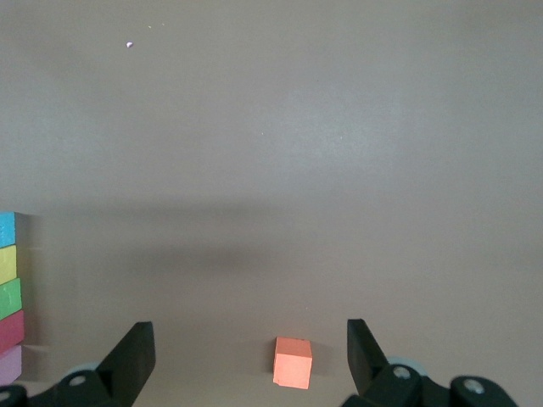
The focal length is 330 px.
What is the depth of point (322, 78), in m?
0.555
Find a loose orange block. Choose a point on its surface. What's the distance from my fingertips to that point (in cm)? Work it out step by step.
Where the fingertips would meet: at (251, 324), depth: about 16.4 cm
Loose orange block: at (293, 363), depth: about 56.2 cm
Forward = object depth - fingertip depth = 56.2 - 16.4 = 39.8 cm
Right of the fingertips: about 4.6 cm
Down from the fingertips: about 21.3 cm
Straight-line distance = sqrt(forward^2 + right^2 + down^2) = sqrt(39.8^2 + 4.6^2 + 21.3^2) = 45.4 cm
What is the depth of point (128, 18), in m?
0.547
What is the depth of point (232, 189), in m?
0.581
